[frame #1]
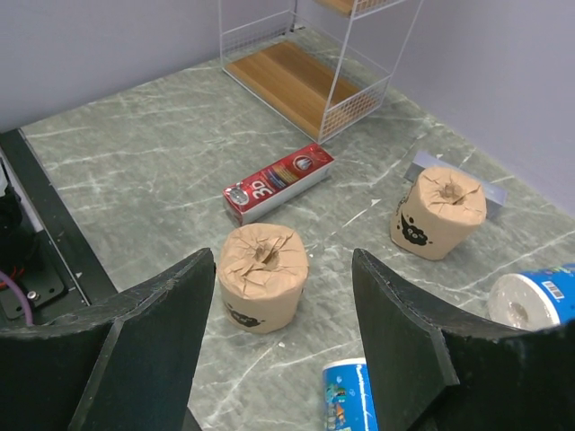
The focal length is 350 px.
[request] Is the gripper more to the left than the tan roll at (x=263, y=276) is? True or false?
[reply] false
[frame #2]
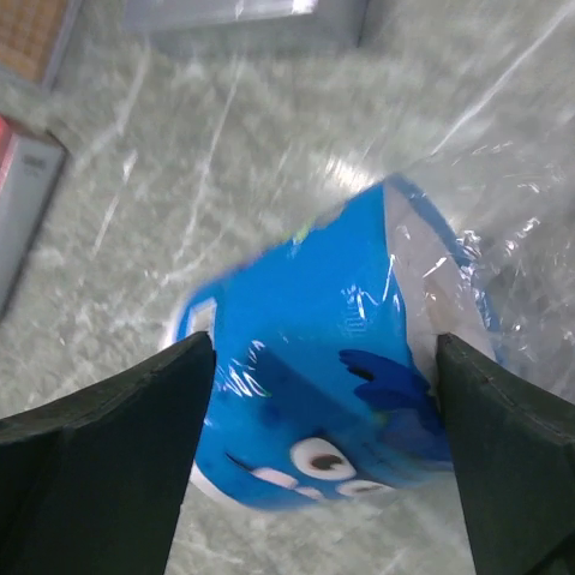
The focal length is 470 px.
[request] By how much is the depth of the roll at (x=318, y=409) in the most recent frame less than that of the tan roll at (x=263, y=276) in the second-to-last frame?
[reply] 25.0 cm
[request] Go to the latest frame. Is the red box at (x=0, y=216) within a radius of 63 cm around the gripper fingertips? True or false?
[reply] true
